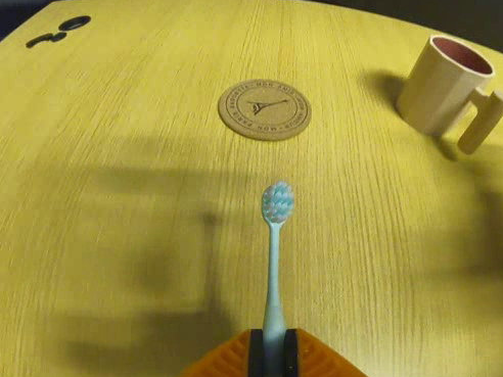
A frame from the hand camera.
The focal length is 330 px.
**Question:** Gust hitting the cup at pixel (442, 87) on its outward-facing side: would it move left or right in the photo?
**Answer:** left

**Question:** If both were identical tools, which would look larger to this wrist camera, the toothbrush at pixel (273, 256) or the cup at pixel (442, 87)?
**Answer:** the toothbrush

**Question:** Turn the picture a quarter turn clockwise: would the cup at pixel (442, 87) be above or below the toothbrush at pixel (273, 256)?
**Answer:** below

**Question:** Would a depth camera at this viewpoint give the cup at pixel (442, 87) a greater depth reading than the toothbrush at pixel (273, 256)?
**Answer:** yes

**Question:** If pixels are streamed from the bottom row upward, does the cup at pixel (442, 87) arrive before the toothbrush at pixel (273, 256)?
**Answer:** no

